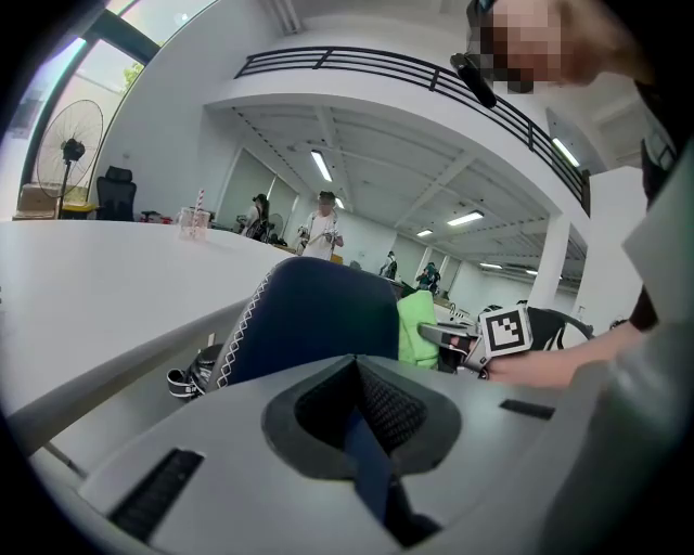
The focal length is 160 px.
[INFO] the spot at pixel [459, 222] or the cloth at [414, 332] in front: the cloth at [414, 332]
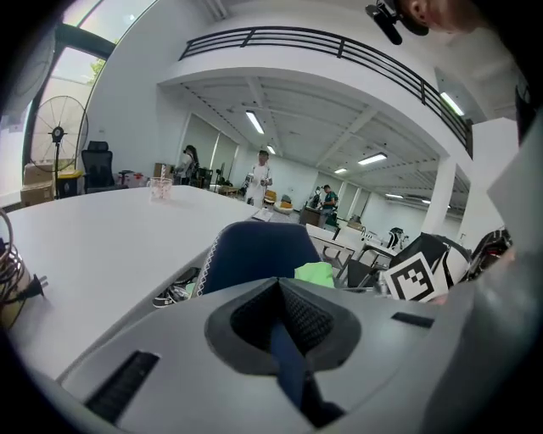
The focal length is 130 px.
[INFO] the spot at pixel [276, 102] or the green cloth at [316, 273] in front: the green cloth at [316, 273]
